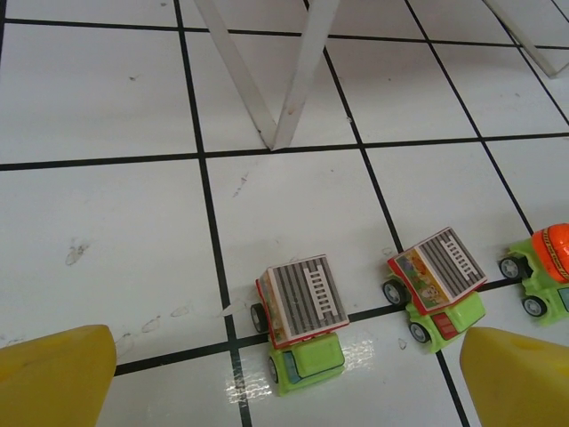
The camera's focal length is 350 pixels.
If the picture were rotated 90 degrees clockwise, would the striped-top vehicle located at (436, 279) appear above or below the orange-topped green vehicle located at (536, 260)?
Above
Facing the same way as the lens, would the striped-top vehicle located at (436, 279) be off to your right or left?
Right
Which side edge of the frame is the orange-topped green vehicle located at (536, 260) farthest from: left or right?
Left
